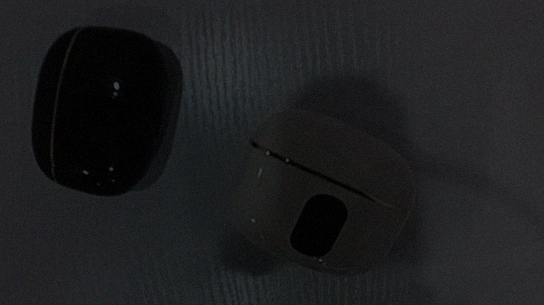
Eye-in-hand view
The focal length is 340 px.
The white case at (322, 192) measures 2.1 in across.
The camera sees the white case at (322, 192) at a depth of 3.6 in.
